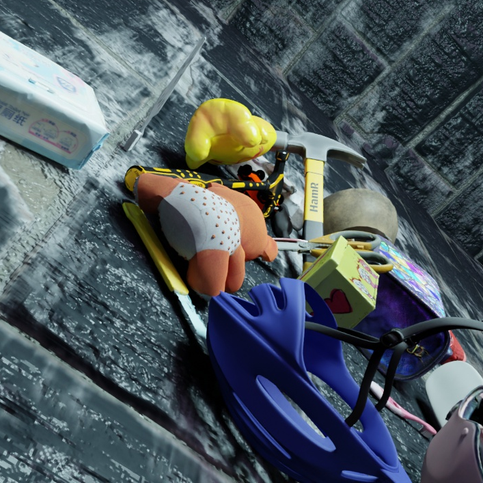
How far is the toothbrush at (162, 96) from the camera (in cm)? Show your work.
Opposite edges: (205, 39), (124, 150)
Physical size parallel to the image plane ≈ 17.6 cm
Apparent size = √((205 − 124)² + (150 − 39)²) = 137 px
Focal length ≈ 630 px
Distance from the camera = focal length × physical size / apparent size = 630 × 17.6 / 137 = 80.9 cm
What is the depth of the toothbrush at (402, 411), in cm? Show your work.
Opposite edges: (370, 385), (434, 435)
Physical size parallel to the image plane ≈ 11.2 cm
Apparent size = √((434 − 370)² + (435 − 385)²) = 81 px
Distance from the camera = focal length × physical size / apparent size = 630 × 11.2 / 81 = 87.1 cm
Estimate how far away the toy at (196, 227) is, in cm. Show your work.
Opposite edges: (152, 173), (230, 293)
Physical size parallel to the image plane ≈ 16.7 cm
Apparent size = √((230 − 152)² + (293 − 173)²) = 143 px
Distance from the camera = focal length × physical size / apparent size = 630 × 16.7 / 143 = 73.6 cm
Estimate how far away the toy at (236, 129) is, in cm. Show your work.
Opposite edges: (185, 136), (277, 136)
Physical size parallel to the image plane ≈ 14.2 cm
Apparent size = 277 − 185 = 92 px
Distance from the camera = focal length × physical size / apparent size = 630 × 14.2 / 92 = 97.2 cm
